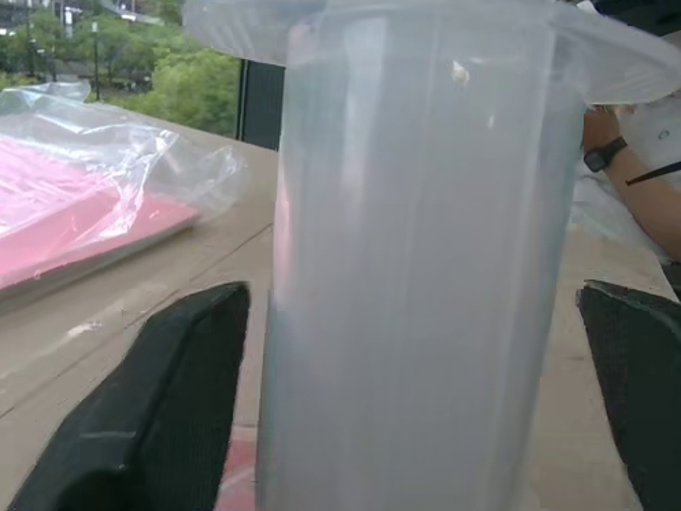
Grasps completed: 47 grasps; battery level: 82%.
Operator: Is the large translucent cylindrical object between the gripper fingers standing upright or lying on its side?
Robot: Upright
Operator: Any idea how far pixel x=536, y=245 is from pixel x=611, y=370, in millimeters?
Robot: 30 mm
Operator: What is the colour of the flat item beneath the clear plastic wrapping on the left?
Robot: Pink
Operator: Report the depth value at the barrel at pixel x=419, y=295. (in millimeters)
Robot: 71 mm
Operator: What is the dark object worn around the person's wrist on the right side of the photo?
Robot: A wristwatch
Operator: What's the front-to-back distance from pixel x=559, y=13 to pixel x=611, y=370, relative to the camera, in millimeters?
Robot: 21 mm
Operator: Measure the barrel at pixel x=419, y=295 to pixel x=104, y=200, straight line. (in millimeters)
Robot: 371 mm
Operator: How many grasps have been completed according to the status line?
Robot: 47 grasps
